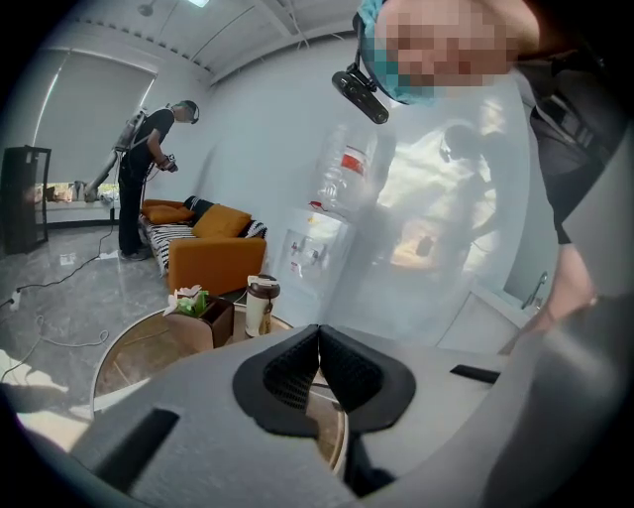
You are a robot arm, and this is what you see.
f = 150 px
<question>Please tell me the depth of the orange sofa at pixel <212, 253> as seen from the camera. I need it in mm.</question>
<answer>769 millimeters</answer>
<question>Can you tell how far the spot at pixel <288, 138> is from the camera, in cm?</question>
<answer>100.5 centimeters</answer>
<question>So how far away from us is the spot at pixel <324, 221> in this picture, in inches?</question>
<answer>23.9 inches</answer>
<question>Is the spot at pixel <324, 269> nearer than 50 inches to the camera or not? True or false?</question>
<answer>True</answer>
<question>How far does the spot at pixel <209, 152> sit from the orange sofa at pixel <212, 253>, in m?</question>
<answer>1.734 meters</answer>
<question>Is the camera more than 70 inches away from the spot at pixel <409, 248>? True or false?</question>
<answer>False</answer>
